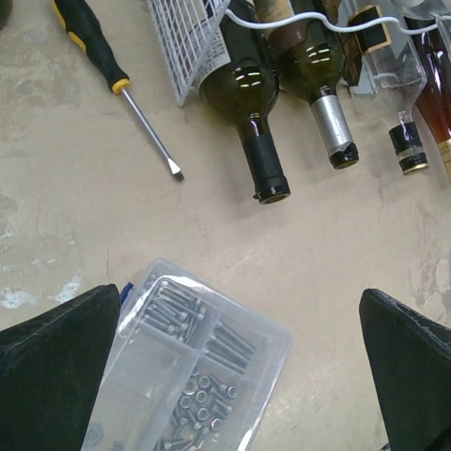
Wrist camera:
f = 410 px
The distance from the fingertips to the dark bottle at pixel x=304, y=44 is 32.4 cm.
